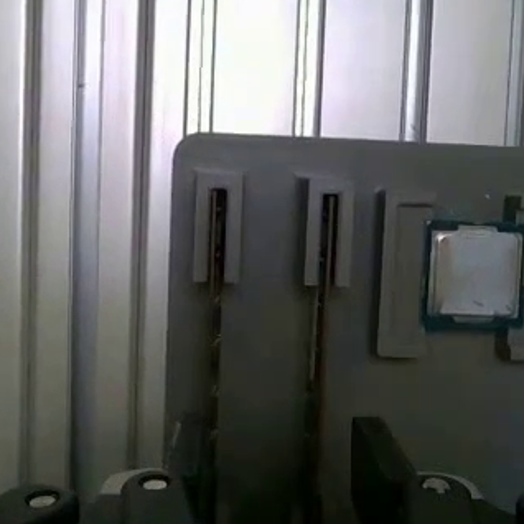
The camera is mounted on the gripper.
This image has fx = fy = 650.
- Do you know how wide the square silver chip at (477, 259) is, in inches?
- 1.3 inches
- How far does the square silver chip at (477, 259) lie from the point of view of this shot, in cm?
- 22.1 centimetres
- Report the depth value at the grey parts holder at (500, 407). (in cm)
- 23.7 centimetres
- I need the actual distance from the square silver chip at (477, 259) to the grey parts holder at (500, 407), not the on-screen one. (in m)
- 0.059 metres
